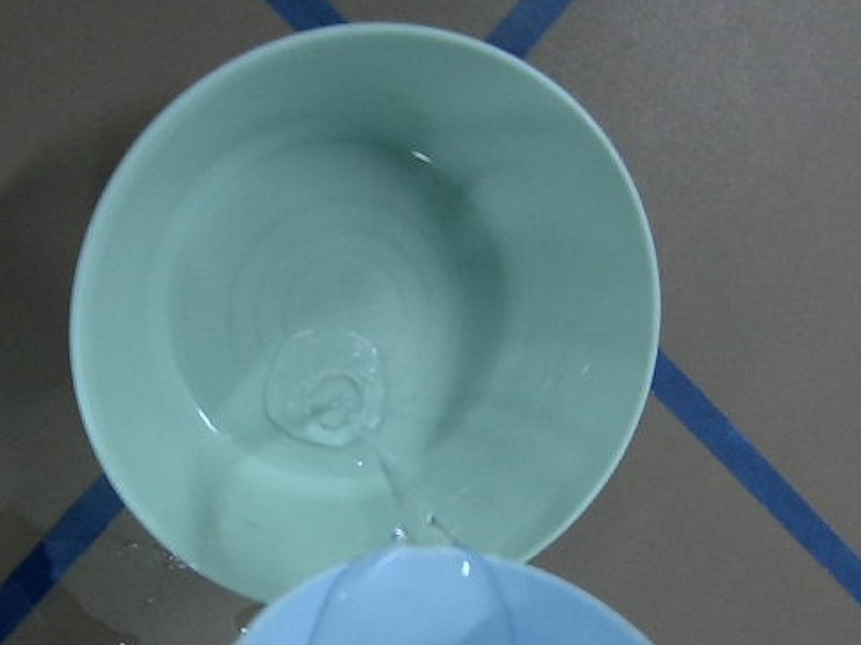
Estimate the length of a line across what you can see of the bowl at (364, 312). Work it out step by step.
Real size ~ 11.8 cm
Edges: (71, 350), (654, 257)
Apparent size = sqrt((654 - 71)**2 + (350 - 257)**2) = 590 px
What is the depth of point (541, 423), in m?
0.196
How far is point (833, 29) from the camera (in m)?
0.212
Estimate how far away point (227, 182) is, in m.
0.185
